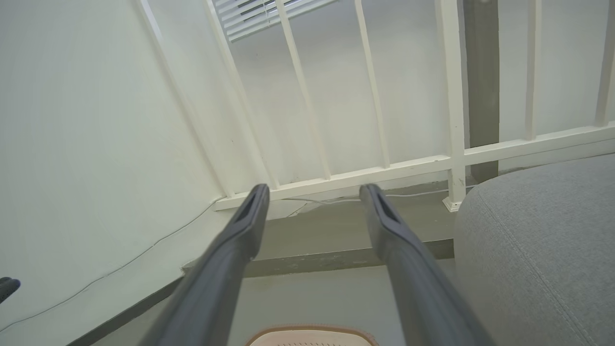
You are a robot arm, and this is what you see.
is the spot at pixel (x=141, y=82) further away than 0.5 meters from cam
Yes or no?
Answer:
Yes
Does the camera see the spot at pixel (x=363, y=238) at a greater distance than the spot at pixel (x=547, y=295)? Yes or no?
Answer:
Yes
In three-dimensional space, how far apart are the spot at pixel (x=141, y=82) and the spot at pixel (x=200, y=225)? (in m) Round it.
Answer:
Approx. 0.52 meters
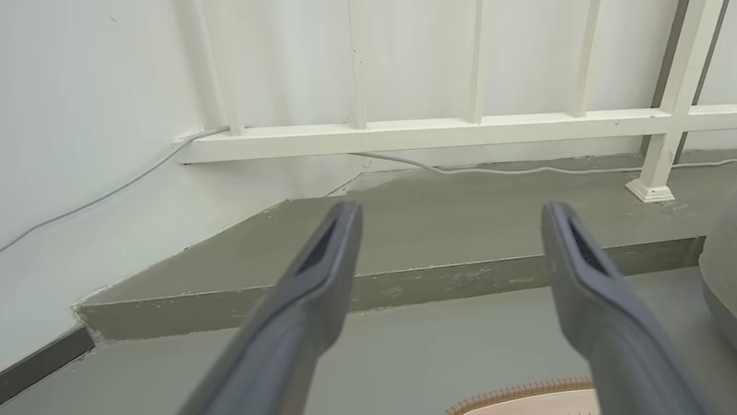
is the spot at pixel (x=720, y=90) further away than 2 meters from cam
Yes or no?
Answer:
No
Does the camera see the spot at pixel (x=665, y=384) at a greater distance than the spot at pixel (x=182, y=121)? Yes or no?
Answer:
No
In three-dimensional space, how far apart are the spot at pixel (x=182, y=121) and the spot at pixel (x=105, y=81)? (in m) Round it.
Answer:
Approx. 0.12 meters
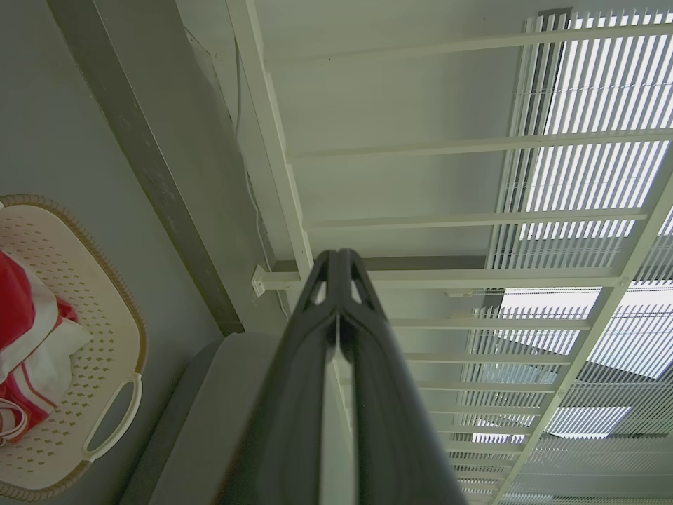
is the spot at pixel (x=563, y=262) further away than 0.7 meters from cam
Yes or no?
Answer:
Yes
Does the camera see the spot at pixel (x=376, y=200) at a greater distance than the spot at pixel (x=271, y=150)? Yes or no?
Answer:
Yes
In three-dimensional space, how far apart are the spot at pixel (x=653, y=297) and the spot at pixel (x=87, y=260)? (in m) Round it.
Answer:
Approx. 1.55 meters
